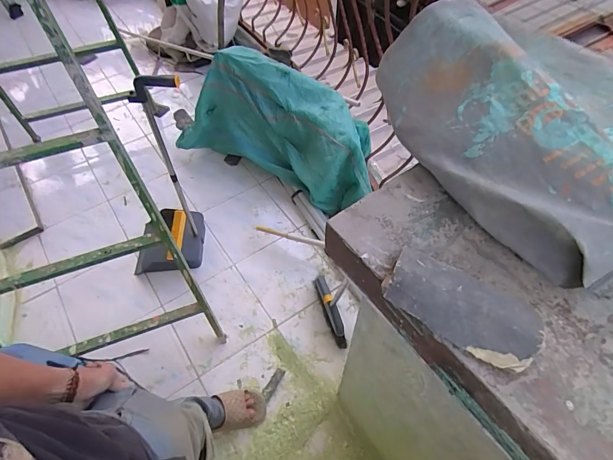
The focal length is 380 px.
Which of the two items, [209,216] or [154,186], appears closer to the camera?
[209,216]

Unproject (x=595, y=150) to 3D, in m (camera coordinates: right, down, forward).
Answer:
(0.299, -0.082, 0.417)

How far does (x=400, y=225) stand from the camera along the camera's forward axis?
456 millimetres

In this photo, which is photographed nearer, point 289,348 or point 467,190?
point 467,190

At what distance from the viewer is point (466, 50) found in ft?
1.567

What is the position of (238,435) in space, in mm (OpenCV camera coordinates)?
(-206, 613, 1126)

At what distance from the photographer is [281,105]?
5.163ft

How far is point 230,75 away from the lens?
1617mm

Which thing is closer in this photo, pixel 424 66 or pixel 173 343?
pixel 424 66

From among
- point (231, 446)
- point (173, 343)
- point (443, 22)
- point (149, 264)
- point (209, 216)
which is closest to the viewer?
point (443, 22)

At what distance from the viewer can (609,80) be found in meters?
0.510

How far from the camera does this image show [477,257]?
0.434 metres

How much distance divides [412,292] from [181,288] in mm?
1153

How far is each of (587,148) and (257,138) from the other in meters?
1.370

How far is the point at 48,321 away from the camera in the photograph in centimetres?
138.7

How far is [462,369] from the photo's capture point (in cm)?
37.3

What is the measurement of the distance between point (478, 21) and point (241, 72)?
4.139 feet

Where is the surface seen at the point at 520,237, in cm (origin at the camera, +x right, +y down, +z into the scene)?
(22.4, 0.8, 41.9)

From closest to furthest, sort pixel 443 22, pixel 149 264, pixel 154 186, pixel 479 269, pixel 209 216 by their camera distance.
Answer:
pixel 479 269 → pixel 443 22 → pixel 149 264 → pixel 209 216 → pixel 154 186

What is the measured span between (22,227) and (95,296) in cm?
50.7

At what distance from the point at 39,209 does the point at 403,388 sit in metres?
1.774

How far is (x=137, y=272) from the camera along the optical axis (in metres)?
1.444

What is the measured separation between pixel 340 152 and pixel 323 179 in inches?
5.53
